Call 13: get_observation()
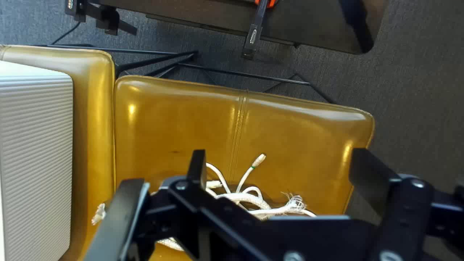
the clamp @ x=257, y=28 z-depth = 41.9 cm.
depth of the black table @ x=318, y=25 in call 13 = 43.4 cm.
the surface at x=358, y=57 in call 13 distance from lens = 117.7 cm.
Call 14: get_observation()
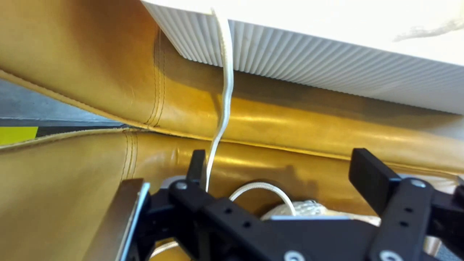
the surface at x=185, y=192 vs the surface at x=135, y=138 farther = The surface at x=135, y=138.
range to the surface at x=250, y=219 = 8.8 cm.
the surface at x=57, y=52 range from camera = 16.7 cm.
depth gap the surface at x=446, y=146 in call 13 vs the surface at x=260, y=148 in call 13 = 74.4 cm.
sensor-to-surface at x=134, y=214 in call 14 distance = 9.6 cm.
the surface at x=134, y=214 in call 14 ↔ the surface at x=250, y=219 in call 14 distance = 4.2 cm.
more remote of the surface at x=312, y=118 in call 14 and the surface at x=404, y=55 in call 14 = The surface at x=312, y=118 in call 14.
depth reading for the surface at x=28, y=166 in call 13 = 38.4 cm.
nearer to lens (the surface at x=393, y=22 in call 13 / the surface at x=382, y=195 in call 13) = The surface at x=382, y=195 in call 13.
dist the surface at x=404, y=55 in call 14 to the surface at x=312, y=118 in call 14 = 15.6 cm.
